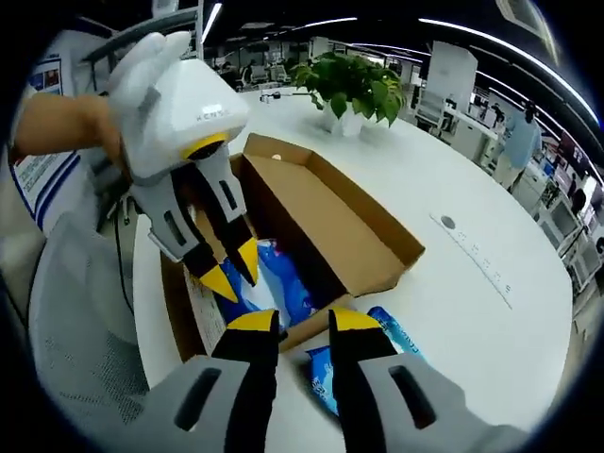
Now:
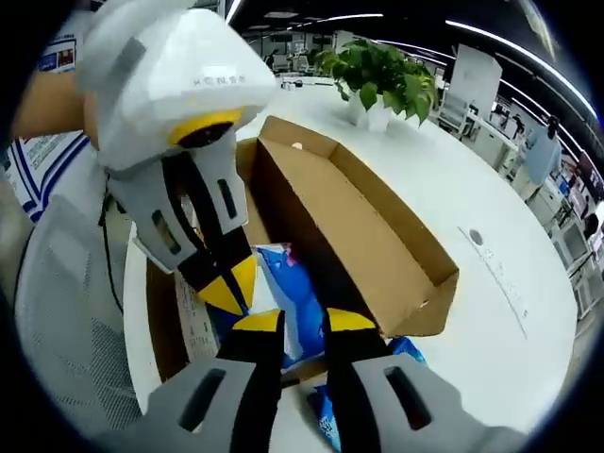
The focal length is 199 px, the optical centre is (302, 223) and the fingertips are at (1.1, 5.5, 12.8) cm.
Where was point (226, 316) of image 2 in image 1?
[224, 300]
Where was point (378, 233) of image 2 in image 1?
[350, 224]
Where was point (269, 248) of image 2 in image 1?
[258, 243]
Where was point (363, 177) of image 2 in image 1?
[335, 179]
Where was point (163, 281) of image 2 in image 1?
[173, 272]
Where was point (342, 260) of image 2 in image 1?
[320, 252]
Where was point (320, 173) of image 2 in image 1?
[297, 178]
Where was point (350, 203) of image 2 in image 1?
[325, 201]
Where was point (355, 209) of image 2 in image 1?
[329, 206]
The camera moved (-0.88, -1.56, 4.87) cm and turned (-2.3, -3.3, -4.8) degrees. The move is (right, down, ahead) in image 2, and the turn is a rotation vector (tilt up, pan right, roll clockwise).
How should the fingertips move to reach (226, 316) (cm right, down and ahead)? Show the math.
Match in image 1: (224, 300)
Lens distortion: too large to triangulate
Depth ≈ 13.8 cm
Right of the camera ≈ -6.1 cm
Down from the camera ≈ 7.5 cm
Offset = (right, down, depth) - fingertips = (-6.1, 7.5, 13.8) - (1.1, 5.5, 12.8) = (-7.2, 2.0, 1.0) cm
Is that point where the fingertips would close? no
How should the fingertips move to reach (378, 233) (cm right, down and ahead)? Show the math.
Match in image 1: (350, 224)
Lens distortion: too large to triangulate
Depth ≈ 22.8 cm
Right of the camera ≈ 9.2 cm
Down from the camera ≈ 1.2 cm
Offset = (right, down, depth) - fingertips = (9.2, 1.2, 22.8) - (1.1, 5.5, 12.8) = (8.1, -4.3, 10.0) cm
Is that point where the fingertips would close? no
